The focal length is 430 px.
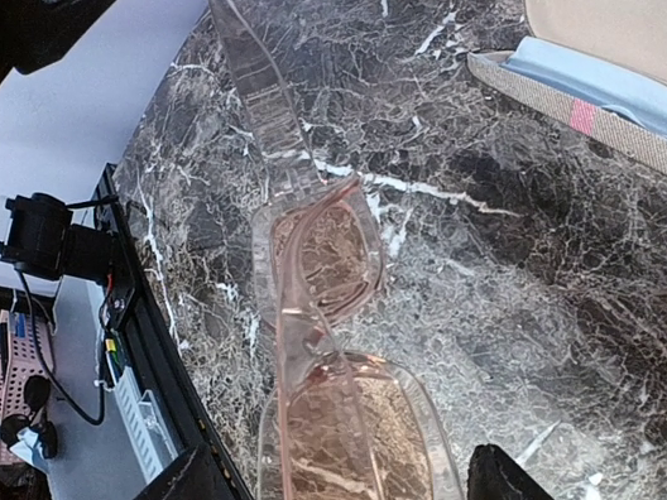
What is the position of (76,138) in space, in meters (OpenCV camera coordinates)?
(-0.392, -0.170, 0.567)

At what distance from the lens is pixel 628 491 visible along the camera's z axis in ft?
0.420

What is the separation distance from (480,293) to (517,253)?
26mm

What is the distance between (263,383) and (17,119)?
54.8cm

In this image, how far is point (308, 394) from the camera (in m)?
0.097

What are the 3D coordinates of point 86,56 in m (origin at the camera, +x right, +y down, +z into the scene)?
(-0.352, -0.275, 0.505)

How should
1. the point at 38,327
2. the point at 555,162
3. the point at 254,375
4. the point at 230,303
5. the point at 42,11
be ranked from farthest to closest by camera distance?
1. the point at 38,327
2. the point at 230,303
3. the point at 254,375
4. the point at 555,162
5. the point at 42,11

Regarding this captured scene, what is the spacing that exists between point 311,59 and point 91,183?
476mm

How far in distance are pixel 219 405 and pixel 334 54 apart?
0.278 metres

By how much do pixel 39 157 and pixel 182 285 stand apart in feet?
1.317

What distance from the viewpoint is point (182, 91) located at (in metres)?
0.486

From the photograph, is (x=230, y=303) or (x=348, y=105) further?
(x=230, y=303)

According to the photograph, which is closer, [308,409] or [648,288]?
[308,409]

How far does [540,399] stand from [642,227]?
86 millimetres

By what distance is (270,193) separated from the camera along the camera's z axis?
0.316m

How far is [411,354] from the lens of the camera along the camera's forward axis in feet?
0.696

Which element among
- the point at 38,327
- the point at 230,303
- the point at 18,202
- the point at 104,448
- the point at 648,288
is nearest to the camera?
the point at 648,288

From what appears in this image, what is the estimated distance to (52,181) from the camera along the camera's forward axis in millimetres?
580

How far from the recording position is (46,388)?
58.6 cm

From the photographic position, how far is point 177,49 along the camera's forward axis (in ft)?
1.863

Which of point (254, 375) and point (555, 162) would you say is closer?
point (555, 162)

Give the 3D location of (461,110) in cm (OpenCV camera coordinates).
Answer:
(7.1, -7.8, 22.5)

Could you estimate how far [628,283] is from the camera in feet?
0.496
